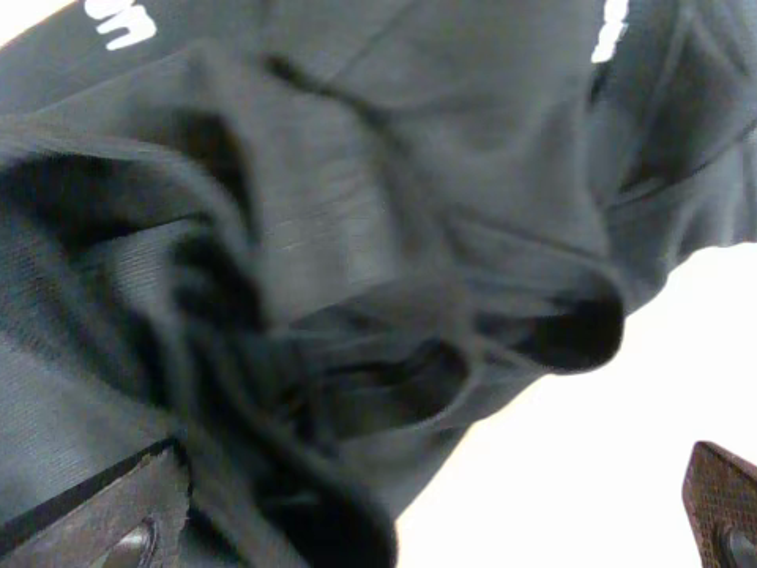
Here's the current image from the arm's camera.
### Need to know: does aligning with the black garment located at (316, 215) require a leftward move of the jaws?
yep

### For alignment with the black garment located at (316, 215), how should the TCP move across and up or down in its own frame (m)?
Move the gripper 0.025 meters left and 0.039 meters up.

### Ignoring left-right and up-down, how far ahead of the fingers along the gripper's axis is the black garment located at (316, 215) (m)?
0.030 meters from the fingertips.

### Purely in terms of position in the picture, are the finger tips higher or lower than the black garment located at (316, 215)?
In the picture, the finger tips appear lower than the black garment located at (316, 215).

